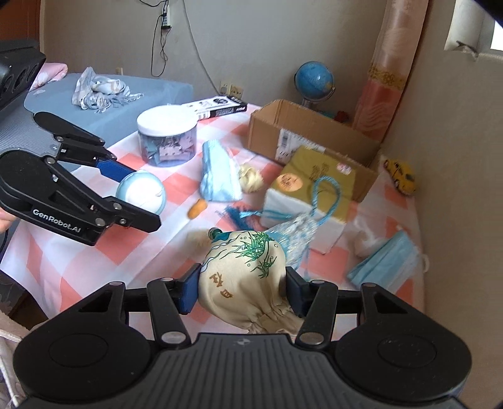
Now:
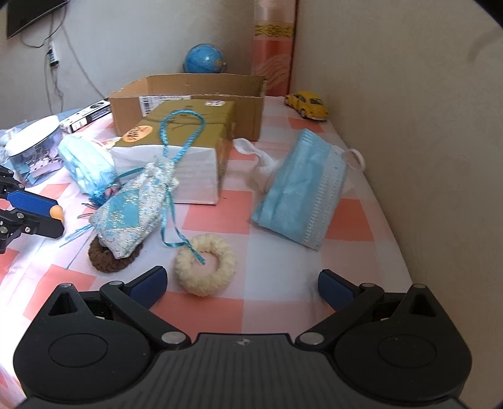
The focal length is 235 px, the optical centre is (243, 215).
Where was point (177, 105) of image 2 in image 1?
[316, 160]
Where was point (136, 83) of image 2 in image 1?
[271, 106]
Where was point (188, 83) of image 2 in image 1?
[314, 122]
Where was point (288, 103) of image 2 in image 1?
[387, 167]
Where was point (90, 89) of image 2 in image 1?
[196, 62]
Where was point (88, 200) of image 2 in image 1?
[224, 210]
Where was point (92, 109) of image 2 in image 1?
[216, 103]
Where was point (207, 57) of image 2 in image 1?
[319, 77]
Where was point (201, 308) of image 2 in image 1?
hidden
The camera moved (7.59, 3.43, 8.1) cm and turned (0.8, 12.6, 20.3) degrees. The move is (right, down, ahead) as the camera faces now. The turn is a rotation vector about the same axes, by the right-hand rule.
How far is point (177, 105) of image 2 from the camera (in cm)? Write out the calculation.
Same point in image 1: (316, 160)
Lens distortion: too large to triangulate
Depth ≈ 24.1 cm
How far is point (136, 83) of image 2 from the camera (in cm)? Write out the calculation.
Same point in image 1: (271, 106)
Lens distortion: too large to triangulate
Depth ≈ 33.3 cm
